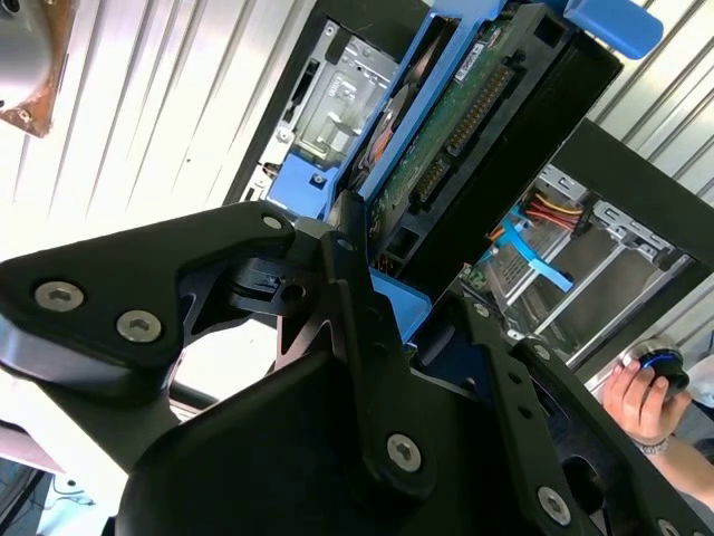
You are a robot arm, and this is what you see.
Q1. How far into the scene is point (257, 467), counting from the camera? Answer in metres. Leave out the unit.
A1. 0.060

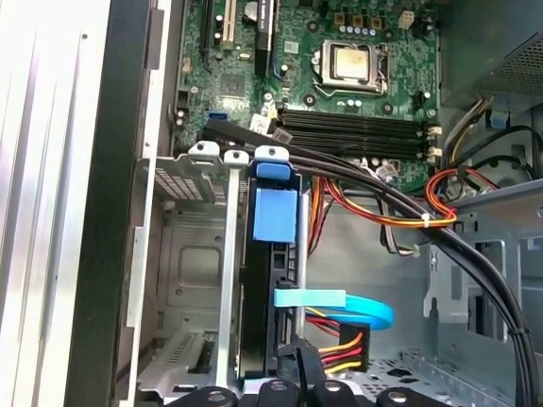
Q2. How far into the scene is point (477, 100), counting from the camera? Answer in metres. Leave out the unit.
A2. 0.353

